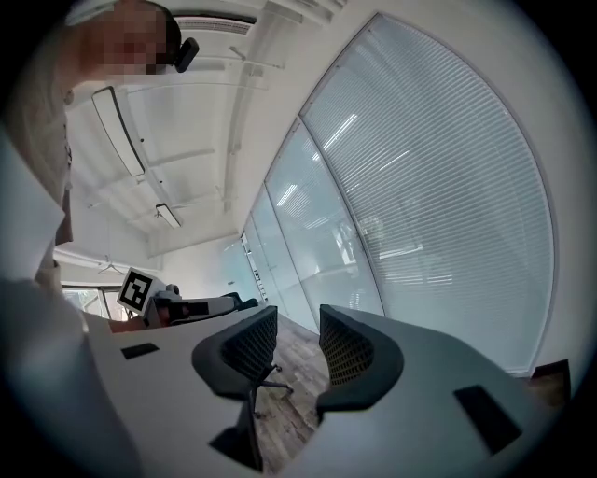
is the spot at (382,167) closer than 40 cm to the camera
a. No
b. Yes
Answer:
a
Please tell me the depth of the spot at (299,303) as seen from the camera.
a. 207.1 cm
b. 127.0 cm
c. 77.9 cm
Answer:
a
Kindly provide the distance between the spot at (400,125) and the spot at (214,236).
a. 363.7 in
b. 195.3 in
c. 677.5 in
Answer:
b
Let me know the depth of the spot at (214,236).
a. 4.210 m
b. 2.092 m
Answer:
a
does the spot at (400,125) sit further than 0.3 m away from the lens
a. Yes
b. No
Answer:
a
